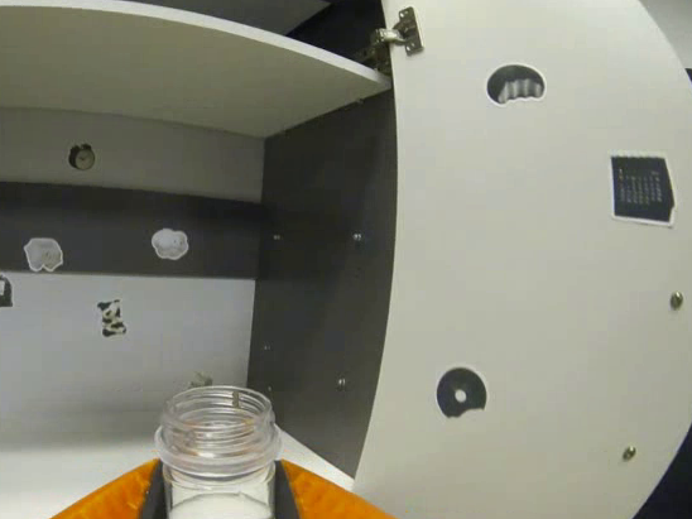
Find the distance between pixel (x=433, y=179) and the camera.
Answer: Approx. 0.304 metres.
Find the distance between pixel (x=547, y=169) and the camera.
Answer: Approx. 0.230 metres.
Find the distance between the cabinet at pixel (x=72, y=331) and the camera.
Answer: Approx. 0.375 metres.
